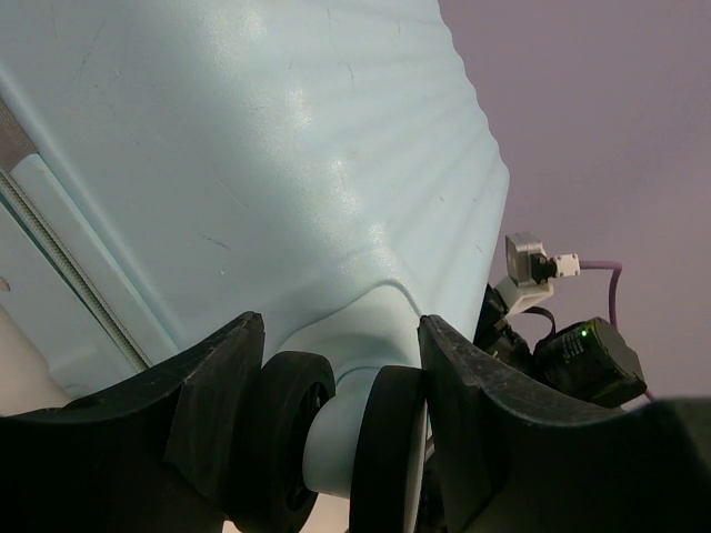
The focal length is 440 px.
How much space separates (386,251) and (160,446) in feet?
0.671

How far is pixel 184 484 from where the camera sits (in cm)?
8.1

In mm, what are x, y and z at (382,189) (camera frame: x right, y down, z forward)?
(17, -52, 288)

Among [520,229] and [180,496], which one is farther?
[520,229]

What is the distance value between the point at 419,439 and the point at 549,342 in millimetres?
314

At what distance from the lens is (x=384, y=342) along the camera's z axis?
0.854 ft

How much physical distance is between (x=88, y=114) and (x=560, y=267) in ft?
1.174

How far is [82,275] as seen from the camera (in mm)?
295

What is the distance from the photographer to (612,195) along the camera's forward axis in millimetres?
692

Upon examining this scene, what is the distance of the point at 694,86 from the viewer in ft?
2.048

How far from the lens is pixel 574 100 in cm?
70.4

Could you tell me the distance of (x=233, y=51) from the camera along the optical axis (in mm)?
225

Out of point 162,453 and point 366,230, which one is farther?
point 366,230

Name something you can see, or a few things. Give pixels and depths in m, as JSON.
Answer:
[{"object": "black twin spinner wheel", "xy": [333, 439], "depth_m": 0.111}]

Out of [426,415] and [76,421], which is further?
[426,415]

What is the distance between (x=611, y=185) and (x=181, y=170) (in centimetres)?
68.2

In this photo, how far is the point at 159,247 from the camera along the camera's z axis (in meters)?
0.272

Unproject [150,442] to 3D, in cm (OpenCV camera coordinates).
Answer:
(-3.3, 2.8, 6.8)
